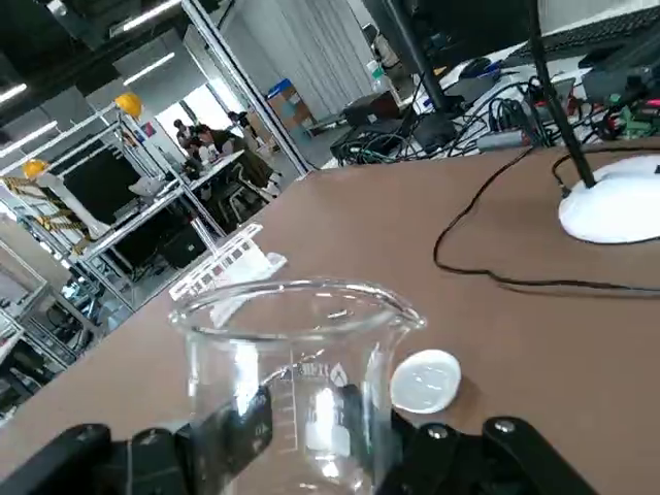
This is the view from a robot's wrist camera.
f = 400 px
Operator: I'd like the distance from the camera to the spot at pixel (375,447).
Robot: 102 mm
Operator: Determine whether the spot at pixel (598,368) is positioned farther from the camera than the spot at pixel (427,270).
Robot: no
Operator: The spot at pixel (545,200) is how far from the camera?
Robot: 514 mm
